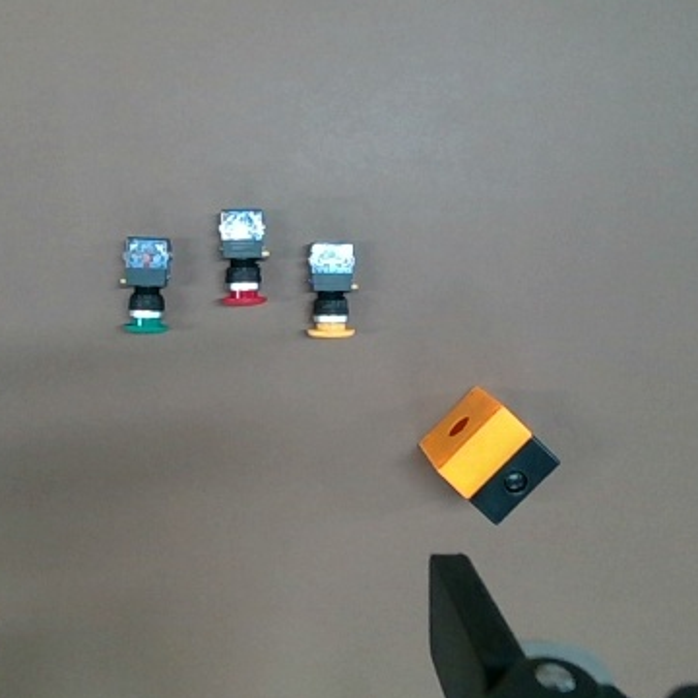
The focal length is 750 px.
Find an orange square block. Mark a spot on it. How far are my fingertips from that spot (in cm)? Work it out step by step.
Where the fingertips would meet: pixel (209, 567), depth ≈ 16.4 cm
Orange square block: pixel (479, 435), depth ≈ 57.4 cm
Forward = object depth - fingertip depth = 57.4 - 16.4 = 41.0 cm
Right of the fingertips ≈ 18.0 cm
Down from the fingertips ≈ 4.9 cm
Straight-line distance = √(forward² + right² + down²) = √(41.0² + 18.0² + 4.9²) = 45.0 cm
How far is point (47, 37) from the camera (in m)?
0.617
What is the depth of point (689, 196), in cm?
62.5
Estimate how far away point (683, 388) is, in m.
0.642
